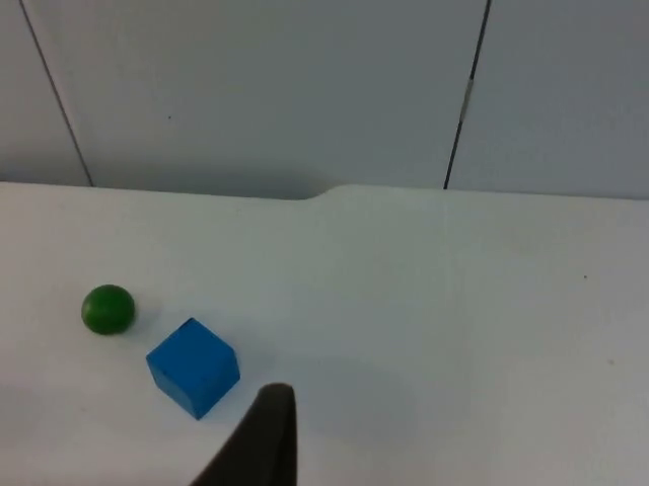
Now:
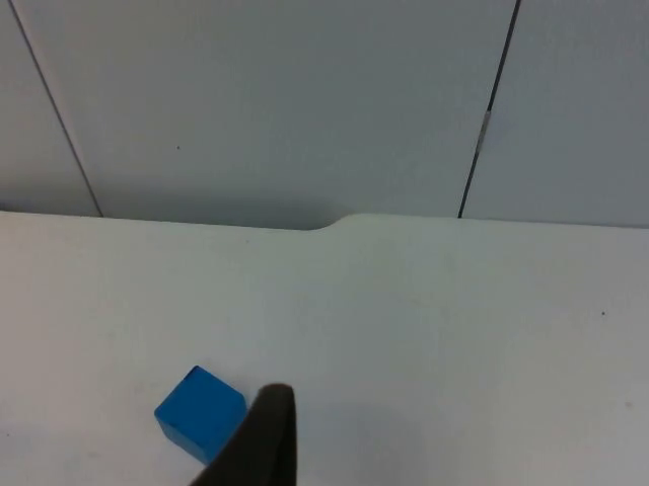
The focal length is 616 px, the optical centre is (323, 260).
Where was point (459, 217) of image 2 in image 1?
[445, 188]
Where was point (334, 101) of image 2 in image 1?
[322, 68]
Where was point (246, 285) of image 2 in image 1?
[237, 250]
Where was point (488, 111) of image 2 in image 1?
[470, 80]
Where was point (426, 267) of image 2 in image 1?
[412, 235]
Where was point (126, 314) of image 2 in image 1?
[118, 276]
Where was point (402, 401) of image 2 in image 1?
[386, 357]
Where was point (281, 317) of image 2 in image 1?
[270, 280]
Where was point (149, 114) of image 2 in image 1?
[143, 81]
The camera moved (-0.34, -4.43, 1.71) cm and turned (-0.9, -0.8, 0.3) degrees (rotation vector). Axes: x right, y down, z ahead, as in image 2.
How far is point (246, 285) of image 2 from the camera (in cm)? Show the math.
Same point in image 1: (237, 250)
Lens distortion: small
With the camera's turn undone = (237, 250) rotated by (0.9, 0.8, -0.3) degrees = (246, 241)
Parallax in y = 241 − 285 = -44 px
Pixels from centre = 241 − 260 = -19 px
Depth = (focal length × move down − pixels from centre × move ahead) / parallax = (616 × (-4.43) − (-19) × 1.71) / (-44) = (-2728.88 − (-32.49)) / (-44) = -2696.39 / (-44) = 61.3 cm
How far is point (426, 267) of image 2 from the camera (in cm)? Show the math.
Same point in image 1: (412, 235)
Lens distortion: small
With the camera's turn undone = (412, 235) rotated by (0.9, 0.8, -0.3) degrees = (421, 225)
Parallax in y = 225 − 267 = -42 px
Pixels from centre = 225 − 260 = -35 px
Depth = (focal length × move down − pixels from centre × move ahead) / parallax = (616 × (-4.43) − (-35) × 1.71) / (-42) = (-2728.88 − (-59.85)) / (-42) = -2669.03 / (-42) = 63.5 cm
